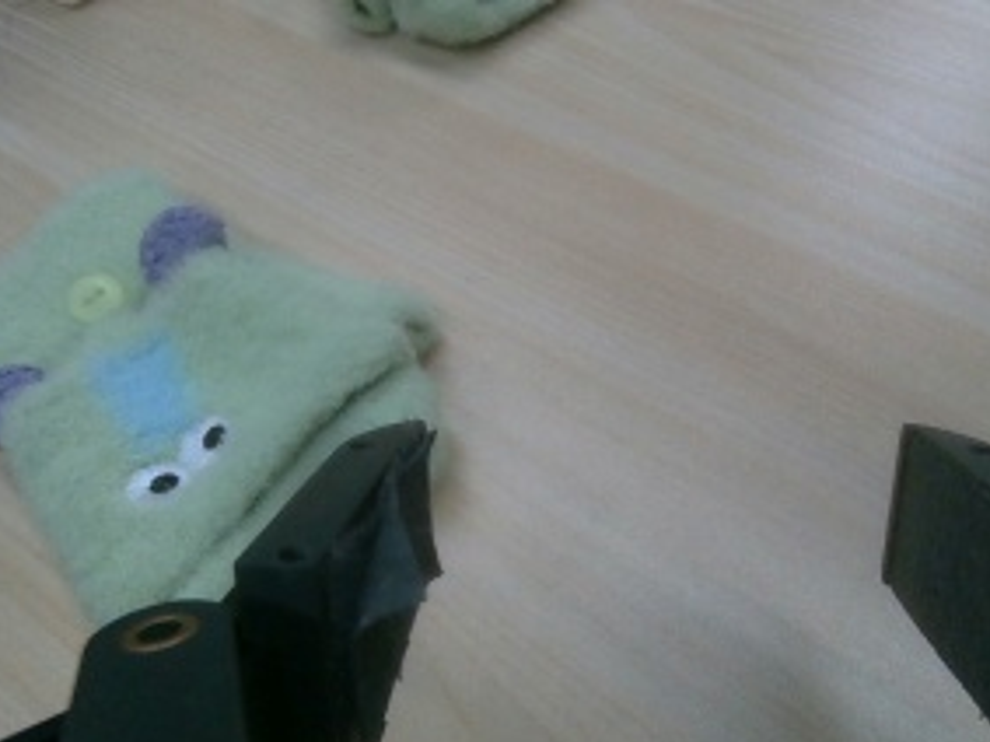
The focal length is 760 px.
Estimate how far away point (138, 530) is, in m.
0.13
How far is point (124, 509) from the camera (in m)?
0.13
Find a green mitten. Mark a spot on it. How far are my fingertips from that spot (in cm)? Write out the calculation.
Where the fingertips would meet: pixel (650, 464), depth ~ 11.2 cm
Green mitten: pixel (176, 362), depth ~ 14.6 cm
Ahead = object depth - fingertip depth = 14.6 - 11.2 = 3.4 cm
Right of the fingertips ~ -8.8 cm
Down from the fingertips ~ -1.8 cm
Straight-line distance = sqrt(ahead**2 + right**2 + down**2) = sqrt(3.4**2 + (-8.8)**2 + (-1.8)**2) = 9.6 cm
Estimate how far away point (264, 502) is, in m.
0.13
